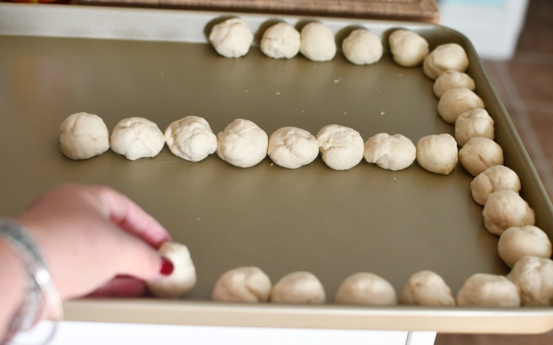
Operator: What's your best estimate of how long the dough ball near column 488, row 292 is?
(1) 6 centimeters
(2) 4 centimeters
(3) 10 centimeters
(4) 2 centimeters
Robot: 2
Operator: Please report the distance between the lens and the dough ball near column 488, row 292.
(1) 16 centimeters
(2) 57 centimeters
(3) 107 centimeters
(4) 30 centimeters
Robot: 2
